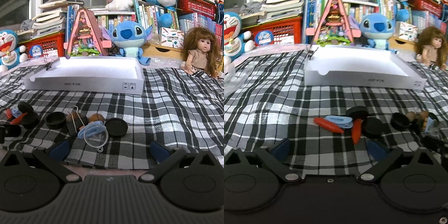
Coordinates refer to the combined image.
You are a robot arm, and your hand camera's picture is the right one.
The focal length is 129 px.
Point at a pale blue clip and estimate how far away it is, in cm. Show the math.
Pixel: (339, 121)
Edge pixels: (326, 120), (352, 123)
Span in pixels = √((352 − 326)² + (123 − 120)²) = 26 px
Real span ≈ 3.7 cm
Depth = focal length × real span ÷ span in pixels = 129 × 3.7 ÷ 26 = 18.4 cm
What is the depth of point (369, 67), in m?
0.344
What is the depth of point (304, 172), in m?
0.127
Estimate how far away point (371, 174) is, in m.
0.061
